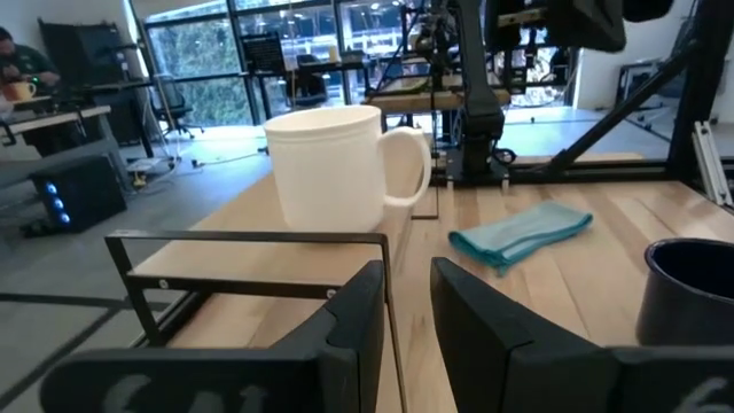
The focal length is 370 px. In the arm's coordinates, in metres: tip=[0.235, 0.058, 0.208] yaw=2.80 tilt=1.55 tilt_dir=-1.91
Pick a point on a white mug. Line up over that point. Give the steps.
White mug: pixel (325, 139)
Where the gripper would land: below the image
Offset right in the image ≈ -0.040 m
Offset up in the image ≈ 0.148 m
Image right, in the arm's axes = (cos(yaw), sin(yaw)) = (cos(2.80), sin(2.80)) = (-0.942, 0.335)
Image up, in the arm's axes = (-sin(yaw), cos(yaw)) = (-0.335, -0.942)
Move = offset right × image right + offset up × image up = -0.040 × (-0.942, 0.335) + 0.148 × (-0.335, -0.942) = (-0.012, -0.153) m
Target = tip + move = (0.235, 0.058) + (-0.012, -0.153) = (0.223, -0.095) m
Length of the move = √((-0.012)² + (-0.153)²) = 0.153 m
Lined up before the move (within 0.02 m)? 0.153 ≥ 0.02, so no
